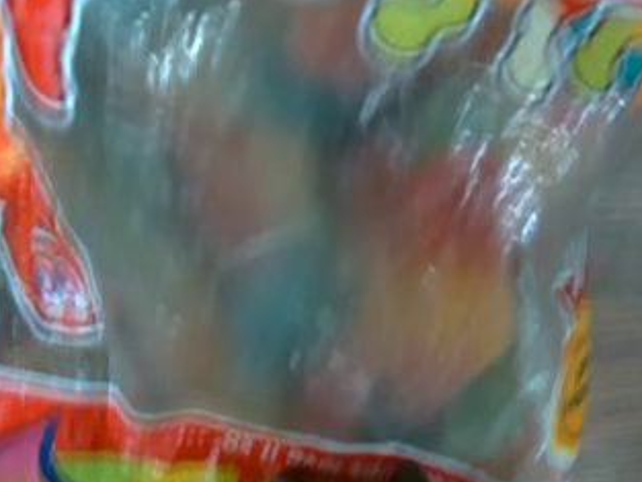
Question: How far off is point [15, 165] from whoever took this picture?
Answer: 7.9 centimetres

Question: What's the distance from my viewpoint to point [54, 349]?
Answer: 8.2 centimetres

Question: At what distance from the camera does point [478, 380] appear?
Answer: 9.7 centimetres

